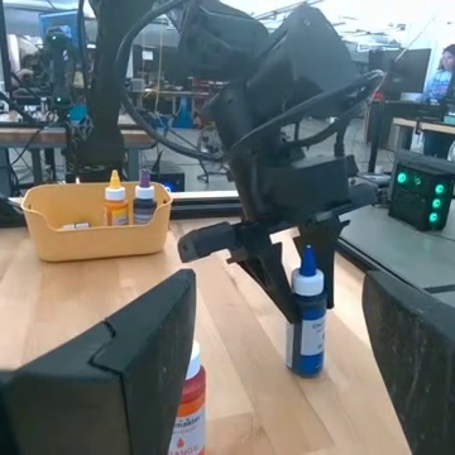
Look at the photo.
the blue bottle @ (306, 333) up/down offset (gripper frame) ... 6 in down
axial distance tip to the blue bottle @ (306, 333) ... 8 in
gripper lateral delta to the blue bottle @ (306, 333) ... 2 in right
